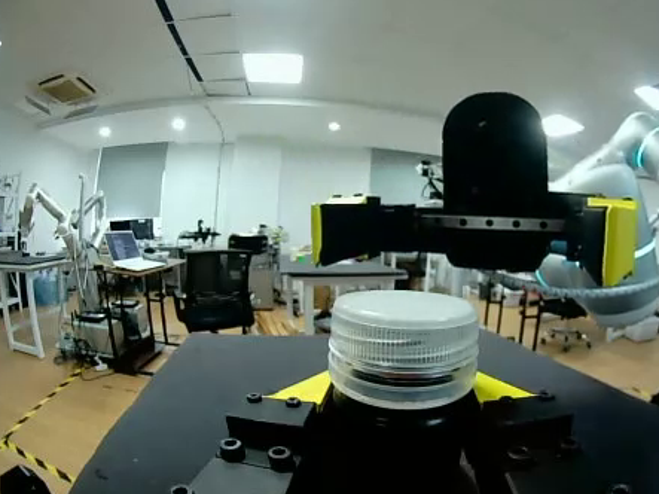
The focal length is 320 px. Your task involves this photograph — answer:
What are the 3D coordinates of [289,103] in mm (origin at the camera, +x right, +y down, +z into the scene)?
(-396, -1247, 2564)

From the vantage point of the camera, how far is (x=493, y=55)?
1.67 meters

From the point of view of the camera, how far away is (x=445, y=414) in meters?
0.07

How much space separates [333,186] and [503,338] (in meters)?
3.12

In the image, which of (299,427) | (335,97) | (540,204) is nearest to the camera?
(299,427)

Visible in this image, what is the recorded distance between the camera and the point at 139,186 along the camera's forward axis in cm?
311.3

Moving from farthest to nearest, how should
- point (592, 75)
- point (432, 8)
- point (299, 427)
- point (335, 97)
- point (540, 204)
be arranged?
1. point (335, 97)
2. point (592, 75)
3. point (432, 8)
4. point (540, 204)
5. point (299, 427)

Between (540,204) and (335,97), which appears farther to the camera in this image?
(335,97)

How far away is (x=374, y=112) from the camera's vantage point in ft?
8.84

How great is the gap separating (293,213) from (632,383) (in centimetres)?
366.1

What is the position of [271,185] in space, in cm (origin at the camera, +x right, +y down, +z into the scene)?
(-65.1, -66.9, 339.6)

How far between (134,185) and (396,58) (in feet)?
9.93

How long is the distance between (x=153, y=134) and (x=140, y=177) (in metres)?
0.51

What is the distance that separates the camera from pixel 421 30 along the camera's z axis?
155.1 centimetres

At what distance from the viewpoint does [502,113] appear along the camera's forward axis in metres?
0.17

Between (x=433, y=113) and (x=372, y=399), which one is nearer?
(x=372, y=399)

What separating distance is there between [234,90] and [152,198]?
1.62 m

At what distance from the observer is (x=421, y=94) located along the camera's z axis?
2383 mm

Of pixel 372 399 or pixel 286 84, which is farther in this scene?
pixel 286 84

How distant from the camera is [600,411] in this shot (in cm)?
25.3

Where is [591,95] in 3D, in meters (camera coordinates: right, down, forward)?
(2.145, -1.336, 1.757)

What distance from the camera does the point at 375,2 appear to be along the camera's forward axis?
1338 millimetres

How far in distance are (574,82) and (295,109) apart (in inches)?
95.30
